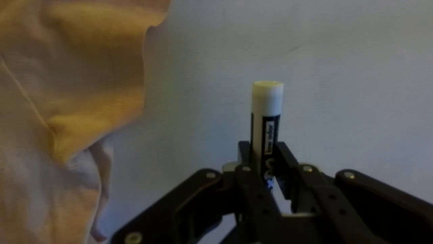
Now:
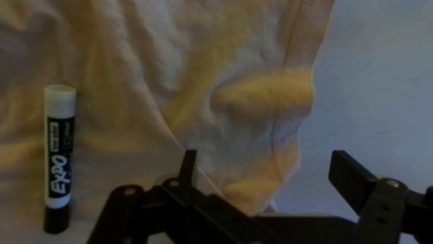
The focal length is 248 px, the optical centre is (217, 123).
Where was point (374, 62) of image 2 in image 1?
[229, 27]
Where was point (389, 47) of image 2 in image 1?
[243, 16]
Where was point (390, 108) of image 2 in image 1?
[240, 79]
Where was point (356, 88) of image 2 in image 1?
[210, 49]
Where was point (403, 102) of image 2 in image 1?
[252, 76]
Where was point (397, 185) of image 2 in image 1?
on the gripper
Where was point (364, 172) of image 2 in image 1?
on the gripper
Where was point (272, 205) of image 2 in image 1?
[110, 156]
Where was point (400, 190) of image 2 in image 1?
on the gripper
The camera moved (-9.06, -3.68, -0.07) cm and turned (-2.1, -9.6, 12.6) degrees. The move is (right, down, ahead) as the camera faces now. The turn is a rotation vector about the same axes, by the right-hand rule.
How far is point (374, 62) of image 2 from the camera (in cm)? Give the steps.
Match in image 1: (229, 27)
Lens distortion: small
Corrected for the turn = (229, 27) rotated by (2.1, 9.6, -12.6) degrees = (248, 10)
Shift in x = 248 - 374 = -126 px
Pixels from centre = 248 - 217 = 31 px
Depth = (focal length * move right - pixels from centre * move ahead) / shift = (248 * (-9.06) - 31 * (-0.07)) / (-126) = (-2246.88 - (-2.17)) / (-126) = -2244.71 / (-126) = 17.8 cm
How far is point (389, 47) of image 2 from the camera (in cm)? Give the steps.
Match in image 1: (243, 16)
Lens distortion: small
Corrected for the turn = (243, 16) rotated by (2.1, 9.6, -12.6) degrees = (260, -6)
Shift in x = 260 - 389 = -129 px
Pixels from centre = 260 - 217 = 43 px
Depth = (focal length * move right - pixels from centre * move ahead) / shift = (248 * (-9.06) - 43 * (-0.07)) / (-129) = (-2246.88 - (-3.01)) / (-129) = -2243.87 / (-129) = 17.4 cm
